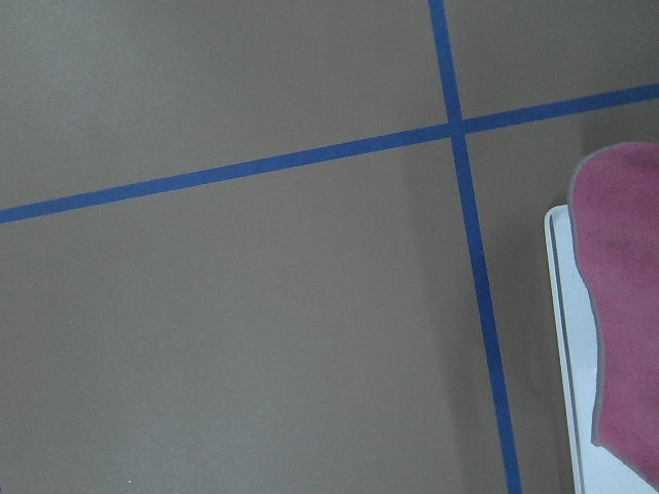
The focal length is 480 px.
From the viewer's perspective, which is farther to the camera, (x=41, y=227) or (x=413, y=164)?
(x=41, y=227)

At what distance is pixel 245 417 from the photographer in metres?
0.362

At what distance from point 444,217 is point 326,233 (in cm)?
8.4

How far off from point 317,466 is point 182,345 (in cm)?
13.7

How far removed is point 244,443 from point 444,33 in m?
0.331

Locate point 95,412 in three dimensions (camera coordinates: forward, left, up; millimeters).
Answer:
(371, 182, -126)

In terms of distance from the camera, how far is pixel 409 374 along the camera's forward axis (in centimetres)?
35.0

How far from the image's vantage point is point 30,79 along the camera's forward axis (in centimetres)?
35.6

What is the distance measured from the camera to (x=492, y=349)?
1.128 ft

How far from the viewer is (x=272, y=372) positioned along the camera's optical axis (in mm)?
358

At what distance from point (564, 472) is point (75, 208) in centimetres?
41.0

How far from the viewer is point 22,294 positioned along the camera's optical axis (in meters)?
0.369

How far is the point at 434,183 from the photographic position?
0.339m

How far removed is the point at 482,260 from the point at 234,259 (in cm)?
17.9

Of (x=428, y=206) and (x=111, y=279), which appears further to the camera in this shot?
(x=111, y=279)

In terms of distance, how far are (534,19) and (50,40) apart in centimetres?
34.7

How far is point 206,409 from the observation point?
0.364 metres

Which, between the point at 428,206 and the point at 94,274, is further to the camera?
the point at 94,274

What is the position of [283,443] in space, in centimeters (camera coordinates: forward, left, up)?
(36.1, 3.5, -14.6)

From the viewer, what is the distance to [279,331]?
0.355 metres

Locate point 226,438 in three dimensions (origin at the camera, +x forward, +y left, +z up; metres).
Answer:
(0.365, 0.079, -0.144)
